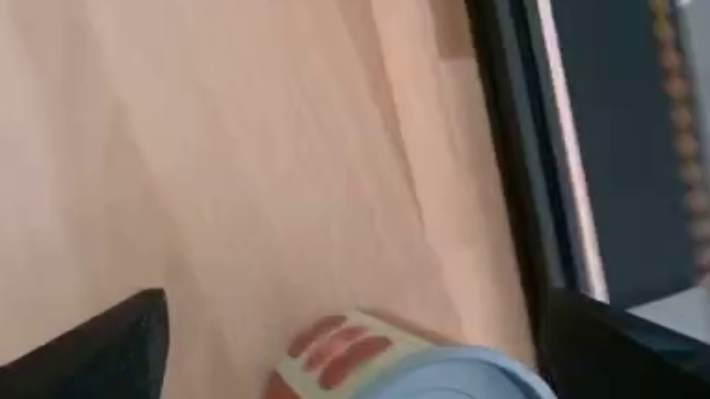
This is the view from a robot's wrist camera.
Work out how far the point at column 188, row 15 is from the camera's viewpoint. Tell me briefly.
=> Maybe 178 millimeters.
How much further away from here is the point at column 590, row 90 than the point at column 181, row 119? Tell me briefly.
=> By about 82 millimeters.
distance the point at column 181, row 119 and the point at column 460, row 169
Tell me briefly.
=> Just about 120 millimeters.
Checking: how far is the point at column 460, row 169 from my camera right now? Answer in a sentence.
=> The point at column 460, row 169 sits about 250 millimeters away.
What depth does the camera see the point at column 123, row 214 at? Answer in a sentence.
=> The camera is 169 millimeters from the point at column 123, row 214.
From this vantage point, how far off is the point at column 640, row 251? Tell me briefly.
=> About 265 millimeters.
